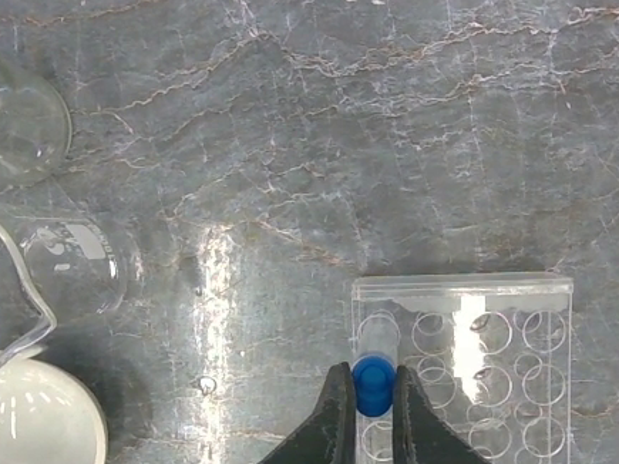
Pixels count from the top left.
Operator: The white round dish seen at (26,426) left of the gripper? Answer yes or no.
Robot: yes
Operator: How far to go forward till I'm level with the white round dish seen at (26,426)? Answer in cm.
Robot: Approximately 2.4 centimetres.
